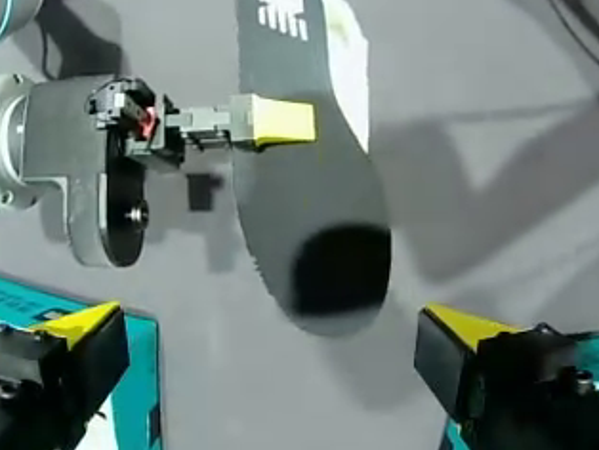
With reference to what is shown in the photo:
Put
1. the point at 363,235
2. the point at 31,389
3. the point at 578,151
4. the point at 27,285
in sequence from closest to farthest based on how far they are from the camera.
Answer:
the point at 31,389, the point at 363,235, the point at 578,151, the point at 27,285

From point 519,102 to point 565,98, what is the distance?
0.080 meters

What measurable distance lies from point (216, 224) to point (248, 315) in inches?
4.70

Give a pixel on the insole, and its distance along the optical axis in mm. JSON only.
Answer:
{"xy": [298, 185], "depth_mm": 237}

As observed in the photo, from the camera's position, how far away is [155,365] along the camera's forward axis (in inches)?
19.17

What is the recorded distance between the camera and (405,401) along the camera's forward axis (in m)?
0.487

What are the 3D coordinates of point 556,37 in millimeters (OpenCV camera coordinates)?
(368, -250, 441)

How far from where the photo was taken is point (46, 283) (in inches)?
19.75

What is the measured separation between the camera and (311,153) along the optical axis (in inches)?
9.36

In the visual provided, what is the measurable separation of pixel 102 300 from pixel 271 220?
14.87 inches

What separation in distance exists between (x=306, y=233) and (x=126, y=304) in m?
0.362

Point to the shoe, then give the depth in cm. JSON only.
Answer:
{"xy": [351, 56], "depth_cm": 38.6}

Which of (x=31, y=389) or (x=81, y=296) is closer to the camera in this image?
(x=31, y=389)

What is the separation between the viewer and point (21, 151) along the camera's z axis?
0.201 m

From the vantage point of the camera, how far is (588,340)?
18.08 inches

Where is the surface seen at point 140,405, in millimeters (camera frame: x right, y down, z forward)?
(-190, 227, 434)

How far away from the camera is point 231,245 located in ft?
1.586

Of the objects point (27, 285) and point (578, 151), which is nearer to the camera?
point (578, 151)

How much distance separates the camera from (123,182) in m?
0.219
